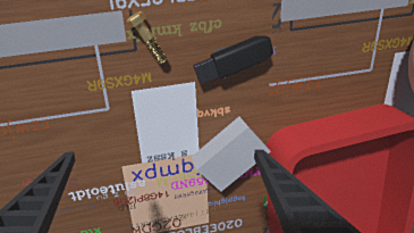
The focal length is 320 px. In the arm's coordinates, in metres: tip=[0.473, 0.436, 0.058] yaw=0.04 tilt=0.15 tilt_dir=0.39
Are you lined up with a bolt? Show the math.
Bolt: pixel (147, 35)
Where the gripper would land: (147, 89)
Offset right in the image ≈ -0.001 m
Offset up in the image ≈ 0.034 m
Image right, in the arm's axes = (cos(yaw), sin(yaw)) = (cos(0.04), sin(0.04)) = (0.999, 0.040)
Image up, in the arm's axes = (-sin(yaw), cos(yaw)) = (-0.040, 0.999)
Move = offset right * image right + offset up * image up = -0.001 * (0.999, 0.040) + 0.034 * (-0.040, 0.999) = (-0.002, 0.034) m
Goal = tip + move = (0.473, 0.436) + (-0.002, 0.034) = (0.471, 0.470) m
Distance to move = sqrt((-0.002)^2 + 0.034^2) = 0.034 m
Lined up (within 0.02 m)? 0.034 >= 0.02, so no
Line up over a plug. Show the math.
Plug: pixel (234, 58)
Where the gripper would land: (147, 89)
Offset right in the image ≈ 0.050 m
Offset up in the image ≈ 0.020 m
Image right, in the arm's axes = (cos(yaw), sin(yaw)) = (cos(0.04), sin(0.04)) = (0.999, 0.040)
Image up, in the arm's axes = (-sin(yaw), cos(yaw)) = (-0.040, 0.999)
Move = offset right * image right + offset up * image up = 0.050 * (0.999, 0.040) + 0.020 * (-0.040, 0.999) = (0.049, 0.022) m
Goal = tip + move = (0.473, 0.436) + (0.049, 0.022) = (0.522, 0.458) m
Distance to move = sqrt(0.049^2 + 0.022^2) = 0.054 m
Lined up before moving (within 0.02 m)? 0.054 >= 0.02, so no
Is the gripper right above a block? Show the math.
Block: pixel (228, 154)
Where the gripper would land: (147, 89)
Offset right in the image ≈ 0.049 m
Offset up in the image ≈ -0.042 m
Image right, in the arm's axes = (cos(yaw), sin(yaw)) = (cos(0.04), sin(0.04)) = (0.999, 0.040)
Image up, in the arm's axes = (-sin(yaw), cos(yaw)) = (-0.040, 0.999)
Move = offset right * image right + offset up * image up = 0.049 * (0.999, 0.040) + (-0.042) * (-0.040, 0.999) = (0.051, -0.040) m
Goal = tip + move = (0.473, 0.436) + (0.051, -0.040) = (0.524, 0.396) m
Distance to move = sqrt(0.051^2 + (-0.040)^2) = 0.065 m
Lined up (within 0.02 m)? 0.065 >= 0.02, so no
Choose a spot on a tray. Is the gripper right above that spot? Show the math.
Tray: pixel (356, 173)
Where the gripper would land: (147, 89)
Offset right in the image ≈ 0.161 m
Offset up in the image ≈ -0.079 m
Image right, in the arm's axes = (cos(yaw), sin(yaw)) = (cos(0.04), sin(0.04)) = (0.999, 0.040)
Image up, in the arm's axes = (-sin(yaw), cos(yaw)) = (-0.040, 0.999)
Move = offset right * image right + offset up * image up = 0.161 * (0.999, 0.040) + (-0.079) * (-0.040, 0.999) = (0.164, -0.072) m
Goal = tip + move = (0.473, 0.436) + (0.164, -0.072) = (0.637, 0.364) m
Distance to move = sqrt(0.164^2 + (-0.072)^2) = 0.179 m
Lined up (within 0.02 m)? 0.179 >= 0.02, so no
